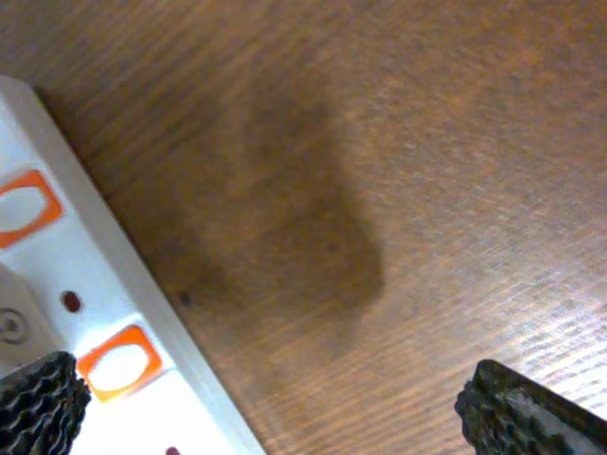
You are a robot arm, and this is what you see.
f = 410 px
Q: Sideways distance, fingertips to the glowing orange switch at 122,364?
(A) 45mm left
(B) 45mm right
A: A
Q: How much does the wrist need to advance for the fingertips to be even with the glowing orange switch at 122,364?
(A) 44mm
(B) 20mm
(C) 30mm
A: B
